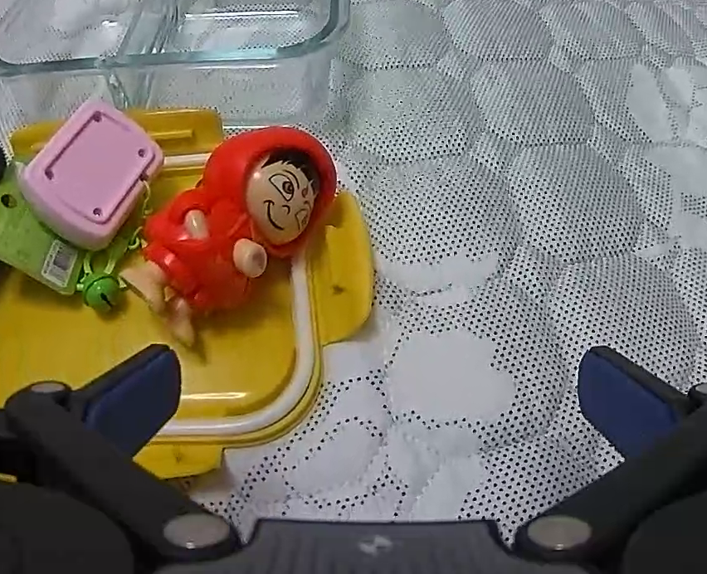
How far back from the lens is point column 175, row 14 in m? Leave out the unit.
0.347
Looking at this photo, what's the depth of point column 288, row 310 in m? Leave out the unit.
0.237
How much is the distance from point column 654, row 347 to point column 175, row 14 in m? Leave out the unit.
0.326
